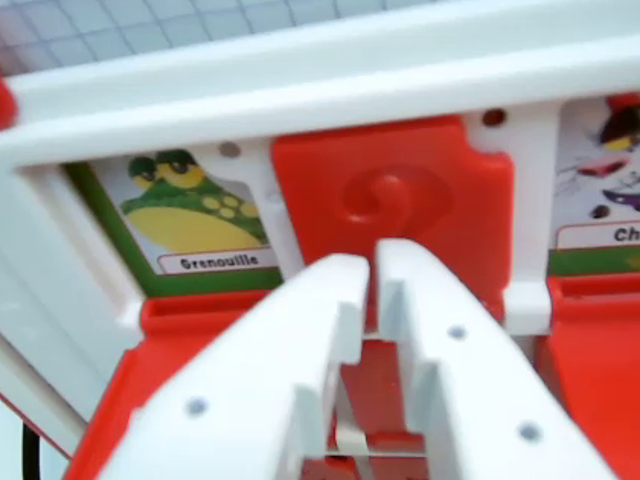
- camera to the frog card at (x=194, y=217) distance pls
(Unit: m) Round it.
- 0.08 metres.
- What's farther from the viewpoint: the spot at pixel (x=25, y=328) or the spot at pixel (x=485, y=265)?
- the spot at pixel (x=25, y=328)
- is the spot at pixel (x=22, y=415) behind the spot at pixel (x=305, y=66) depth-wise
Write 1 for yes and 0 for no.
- 1
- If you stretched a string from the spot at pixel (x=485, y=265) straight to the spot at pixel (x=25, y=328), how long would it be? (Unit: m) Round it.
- 0.08 metres or so.
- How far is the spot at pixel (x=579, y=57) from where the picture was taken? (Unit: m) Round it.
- Looks like 0.05 metres.
